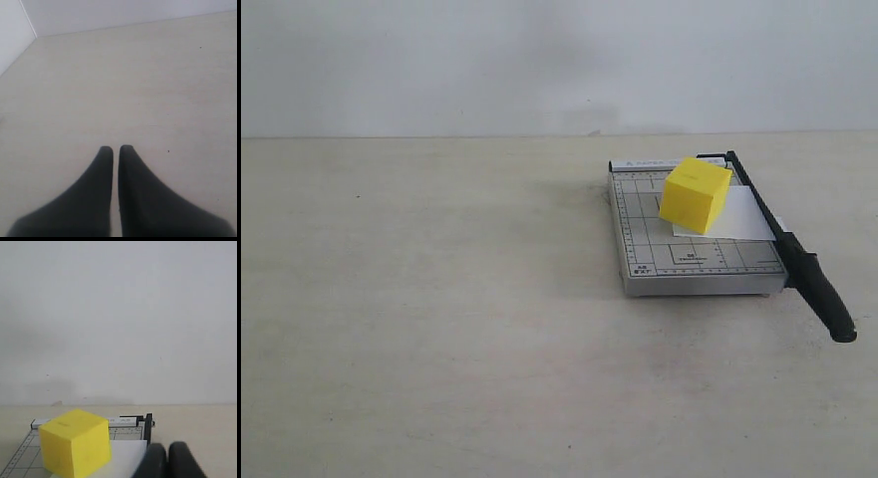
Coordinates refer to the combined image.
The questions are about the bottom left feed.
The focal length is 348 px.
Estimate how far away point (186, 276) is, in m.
0.614
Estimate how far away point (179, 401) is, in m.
0.703
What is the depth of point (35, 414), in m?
0.666
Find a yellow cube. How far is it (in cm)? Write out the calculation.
Position in the image: (76, 443)
Edge pixels: (41, 451), (110, 442)
Span in the image = √((110 - 41)² + (451 - 442)²) = 70 px
Actual span ≈ 8.4 cm
Depth = focal length × actual span / span in the image = 348 × 8.4 / 70 = 41.8 cm
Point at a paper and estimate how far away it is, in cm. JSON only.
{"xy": [119, 467], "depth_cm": 44.5}
